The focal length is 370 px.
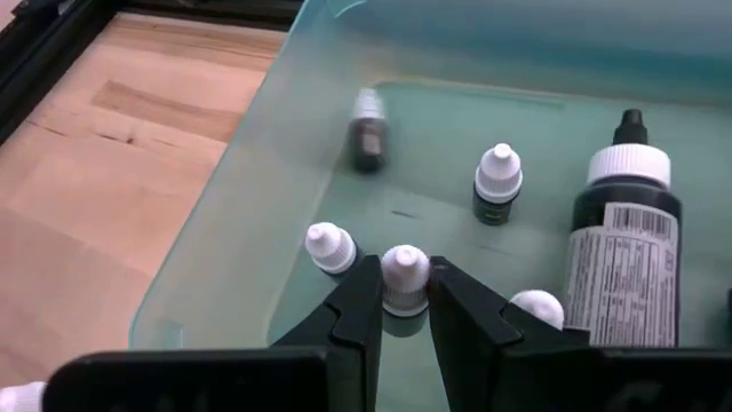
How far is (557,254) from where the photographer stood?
0.16m

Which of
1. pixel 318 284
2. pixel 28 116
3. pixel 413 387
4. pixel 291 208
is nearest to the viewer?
pixel 413 387

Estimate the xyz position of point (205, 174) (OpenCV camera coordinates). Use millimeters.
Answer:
(-99, -20, 222)

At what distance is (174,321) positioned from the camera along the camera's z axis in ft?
0.43

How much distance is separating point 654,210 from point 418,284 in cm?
8.9

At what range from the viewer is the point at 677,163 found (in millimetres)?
164

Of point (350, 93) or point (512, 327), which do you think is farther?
point (350, 93)

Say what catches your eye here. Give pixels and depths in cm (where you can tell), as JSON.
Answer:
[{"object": "green translucent tray", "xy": [219, 287]}, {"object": "white cap", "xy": [498, 184], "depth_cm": 13.8}, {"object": "small white-capped food coloring bottle", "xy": [403, 278], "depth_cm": 9.6}]

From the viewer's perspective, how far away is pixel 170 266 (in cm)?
12.6

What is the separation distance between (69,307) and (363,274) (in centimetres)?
20.4

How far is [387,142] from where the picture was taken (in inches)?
7.99

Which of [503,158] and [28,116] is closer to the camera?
[503,158]

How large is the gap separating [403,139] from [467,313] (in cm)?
14.3

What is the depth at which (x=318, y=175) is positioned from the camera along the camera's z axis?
0.20 m

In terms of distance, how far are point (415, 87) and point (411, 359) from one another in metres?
0.15

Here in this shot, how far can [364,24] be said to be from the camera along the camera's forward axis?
0.20 metres

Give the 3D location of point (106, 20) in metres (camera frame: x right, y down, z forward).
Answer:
(-0.228, -0.162, 0.317)

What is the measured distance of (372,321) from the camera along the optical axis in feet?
0.23
